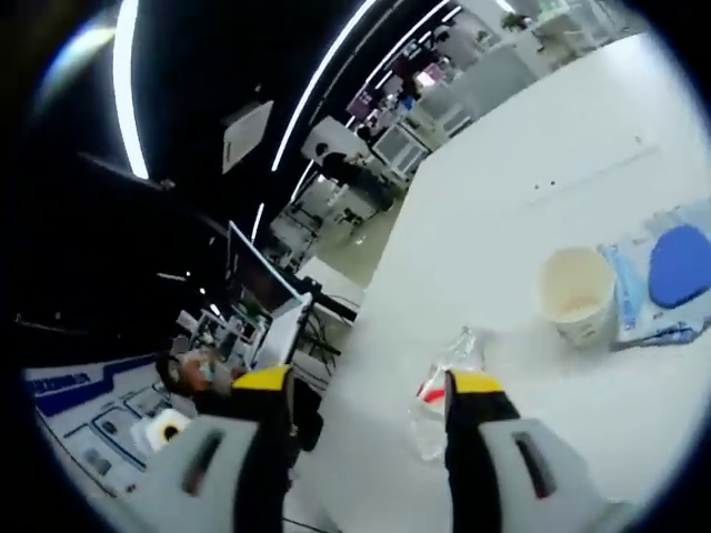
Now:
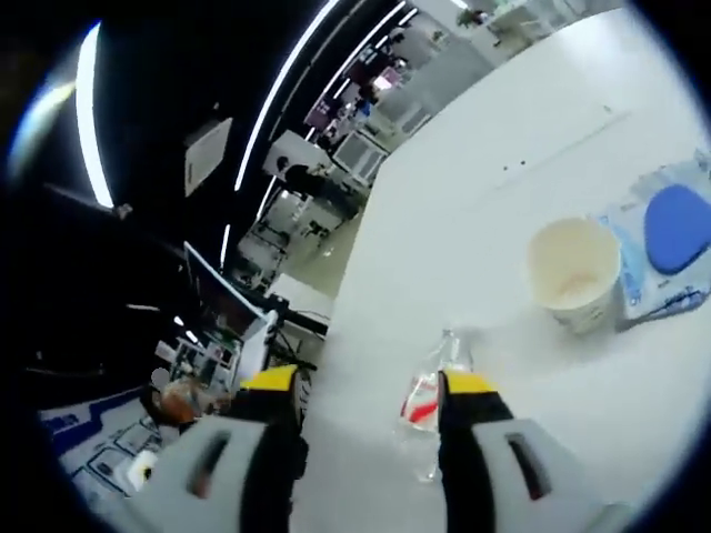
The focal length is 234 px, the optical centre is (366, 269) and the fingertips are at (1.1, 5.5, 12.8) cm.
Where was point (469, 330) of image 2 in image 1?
[484, 331]
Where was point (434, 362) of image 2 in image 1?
[451, 355]
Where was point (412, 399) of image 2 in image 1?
[430, 383]
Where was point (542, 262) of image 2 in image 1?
[550, 281]
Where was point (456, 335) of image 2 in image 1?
[473, 333]
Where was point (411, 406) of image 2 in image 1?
[428, 389]
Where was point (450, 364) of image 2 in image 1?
[462, 361]
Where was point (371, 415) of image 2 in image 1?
[388, 396]
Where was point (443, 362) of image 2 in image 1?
[458, 355]
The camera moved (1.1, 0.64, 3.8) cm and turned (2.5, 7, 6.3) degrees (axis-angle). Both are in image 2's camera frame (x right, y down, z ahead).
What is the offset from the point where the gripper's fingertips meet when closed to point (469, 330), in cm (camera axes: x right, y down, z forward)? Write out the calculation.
Same point in image 1: (484, 331)
Lens distortion: too large to triangulate
Depth by eye ~ 23.8 cm
Right of the camera ~ 11.5 cm
Down from the camera ~ 6.9 cm
From the fingertips = (right, down, depth) - fingertips = (11.5, 6.9, 23.8) - (1.1, 5.5, 12.8) = (10.4, 1.4, 11.0) cm
Is that point where the fingertips would close? no
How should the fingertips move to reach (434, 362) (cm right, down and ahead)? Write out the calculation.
Same point in image 1: (451, 355)
Lens distortion: small
Without the rotation = (451, 355) rotated by (-2.5, -7, -6.3) degrees = (430, 355)
Parallax in y = 355 - 362 = -7 px, too small to triangulate
Depth by eye ~ 20.0 cm
Right of the camera ~ 6.4 cm
Down from the camera ~ 8.7 cm
From the fingertips = (right, down, depth) - fingertips = (6.4, 8.7, 20.0) - (1.1, 5.5, 12.8) = (5.3, 3.2, 7.2) cm
Is that point where the fingertips would close? no
